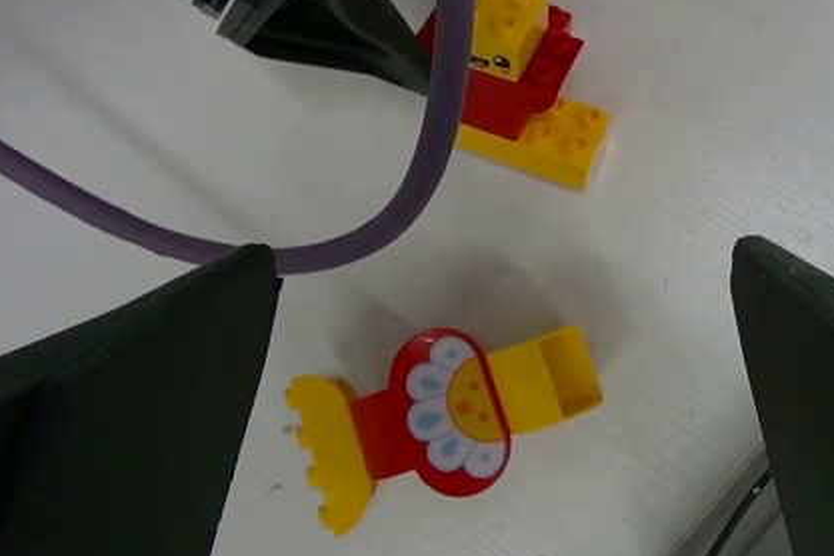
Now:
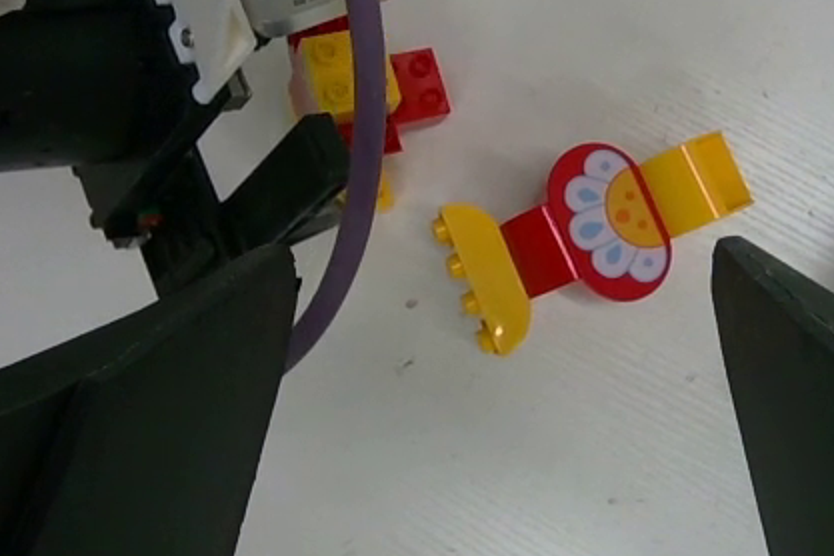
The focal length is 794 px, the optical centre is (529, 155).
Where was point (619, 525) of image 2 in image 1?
out of view
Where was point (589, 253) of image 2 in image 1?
[424, 444]
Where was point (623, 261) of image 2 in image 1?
[458, 454]
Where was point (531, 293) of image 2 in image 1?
[372, 474]
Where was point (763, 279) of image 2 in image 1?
on the gripper
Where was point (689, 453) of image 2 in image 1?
out of view
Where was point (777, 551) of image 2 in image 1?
on the gripper
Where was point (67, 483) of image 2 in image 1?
on the gripper
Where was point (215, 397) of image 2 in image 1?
on the gripper
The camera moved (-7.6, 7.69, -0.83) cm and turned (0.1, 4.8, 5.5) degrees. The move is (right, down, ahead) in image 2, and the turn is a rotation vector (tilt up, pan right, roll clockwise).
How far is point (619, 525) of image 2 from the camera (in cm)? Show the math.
In image 1: out of view, so can't triangulate
Depth by eye ≈ 34.5 cm
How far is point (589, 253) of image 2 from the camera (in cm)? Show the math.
In image 1: (424, 444)
Lens distortion: small
Without the rotation = (424, 444) rotated by (-0.1, -4.8, -5.5) degrees = (384, 461)
Disparity in y = 461 - 253 = 208 px
Pixels from centre = 461 - 155 = 306 px
Depth = (focal length · move down - pixels from centre · move ahead) / disparity = (794 · 7.69 - 306 · (-0.83)) / 208 = (6105.86 - (-253.98)) / 208 = 6359.84 / 208 = 30.6 cm
